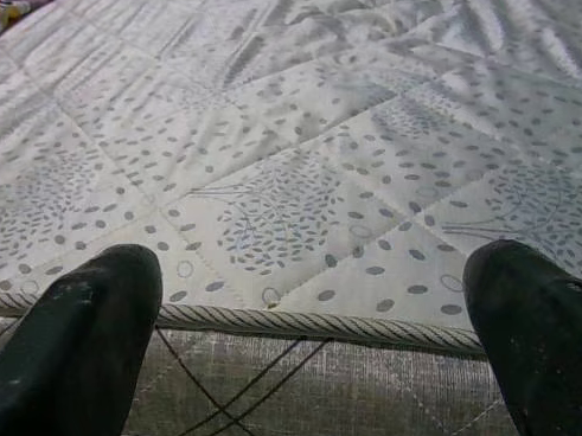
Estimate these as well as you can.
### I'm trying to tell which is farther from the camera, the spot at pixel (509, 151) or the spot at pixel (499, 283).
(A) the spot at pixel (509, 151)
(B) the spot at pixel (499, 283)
(A)

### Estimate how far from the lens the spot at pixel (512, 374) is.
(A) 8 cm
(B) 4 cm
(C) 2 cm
(A)

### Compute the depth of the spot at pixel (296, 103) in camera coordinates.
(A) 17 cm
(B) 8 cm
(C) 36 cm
(C)

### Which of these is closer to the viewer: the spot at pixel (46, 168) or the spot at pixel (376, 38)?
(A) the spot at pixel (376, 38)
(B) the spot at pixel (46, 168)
(B)

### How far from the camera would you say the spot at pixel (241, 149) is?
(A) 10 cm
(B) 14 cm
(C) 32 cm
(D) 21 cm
(C)

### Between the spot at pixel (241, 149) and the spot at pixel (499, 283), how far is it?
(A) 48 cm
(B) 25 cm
(B)

